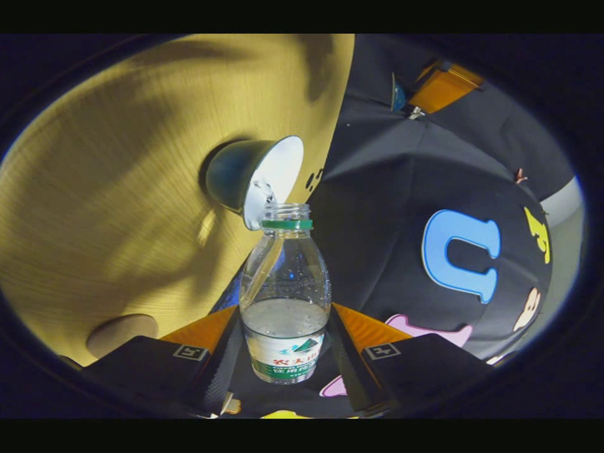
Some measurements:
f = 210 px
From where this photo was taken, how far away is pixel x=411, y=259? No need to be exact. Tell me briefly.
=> Pixel x=411, y=259 sits about 57 centimetres away.
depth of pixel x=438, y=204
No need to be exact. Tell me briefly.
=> The camera is 58 centimetres from pixel x=438, y=204.
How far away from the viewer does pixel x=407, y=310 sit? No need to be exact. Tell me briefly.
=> Roughly 53 centimetres from the viewpoint.
